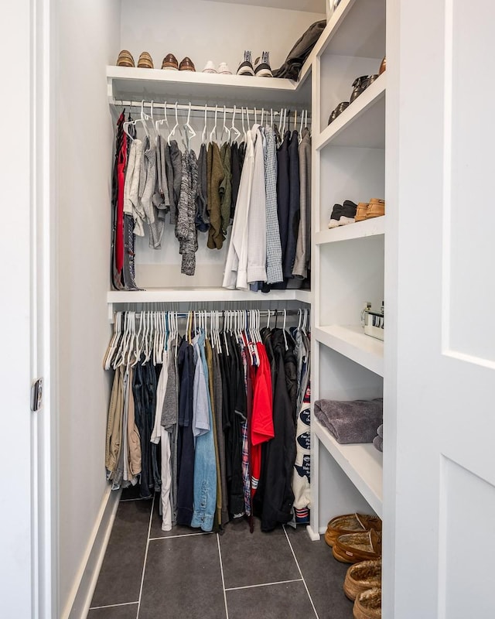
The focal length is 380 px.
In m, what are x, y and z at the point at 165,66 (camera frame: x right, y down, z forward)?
(-0.40, -1.19, 1.84)

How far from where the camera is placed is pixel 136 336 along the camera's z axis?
1.93 meters

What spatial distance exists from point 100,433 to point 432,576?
1.39m

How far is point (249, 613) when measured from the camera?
132cm

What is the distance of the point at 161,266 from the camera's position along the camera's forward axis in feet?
7.04

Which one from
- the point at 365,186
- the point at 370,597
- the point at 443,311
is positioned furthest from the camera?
the point at 365,186

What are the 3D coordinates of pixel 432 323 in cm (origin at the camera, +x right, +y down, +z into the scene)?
(32, 2, 66)

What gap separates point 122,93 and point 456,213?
1.96 m

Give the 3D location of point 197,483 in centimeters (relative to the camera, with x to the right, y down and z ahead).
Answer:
(-23, 80, 175)

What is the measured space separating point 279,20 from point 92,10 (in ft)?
3.96

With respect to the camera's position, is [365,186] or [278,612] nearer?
[278,612]

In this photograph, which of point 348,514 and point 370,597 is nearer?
point 370,597

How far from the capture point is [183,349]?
1804mm

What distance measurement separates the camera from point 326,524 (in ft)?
5.69

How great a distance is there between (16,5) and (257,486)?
186cm

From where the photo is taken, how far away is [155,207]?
1871mm

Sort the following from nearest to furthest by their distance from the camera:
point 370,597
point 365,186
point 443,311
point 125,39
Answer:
point 443,311 → point 370,597 → point 365,186 → point 125,39

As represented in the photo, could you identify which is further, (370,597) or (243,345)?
(243,345)

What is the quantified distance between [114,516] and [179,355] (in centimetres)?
86

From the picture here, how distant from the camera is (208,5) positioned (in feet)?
6.97

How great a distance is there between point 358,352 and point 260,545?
104cm

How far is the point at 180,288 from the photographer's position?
2113 millimetres

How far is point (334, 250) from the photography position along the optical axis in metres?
1.68
